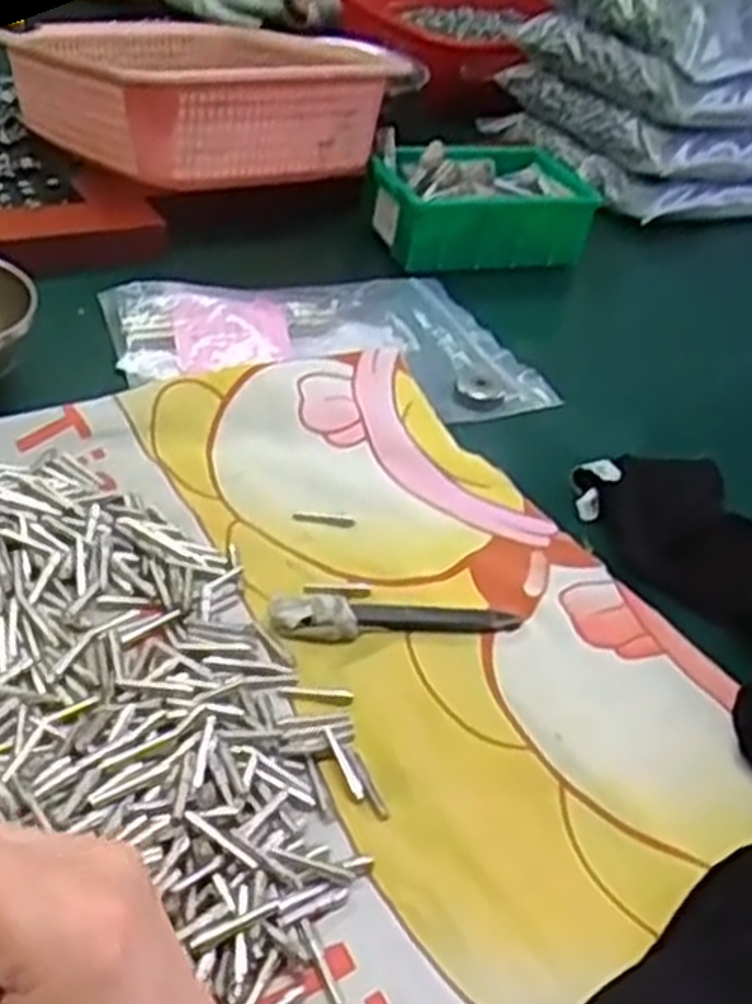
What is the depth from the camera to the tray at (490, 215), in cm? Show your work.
Opposite edges: (371, 211), (600, 203)
Physical span across the line of sight ≈ 16.0 cm
Span in pixels = √((600 − 371)² + (211 − 203)²) = 229 px
Focal length ≈ 1090 px
Distance = focal length × physical span / span in pixels = 1090 × 16.0 / 229 = 76.2 cm
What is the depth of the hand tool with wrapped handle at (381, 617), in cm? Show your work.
Opposite edges: (270, 608), (517, 628)
Physical span across the line of sight ≈ 10.4 cm
Span in pixels = √((517 − 270)² + (628 − 608)²) = 248 px
Distance = focal length × physical span / span in pixels = 1090 × 10.4 / 248 = 45.7 cm
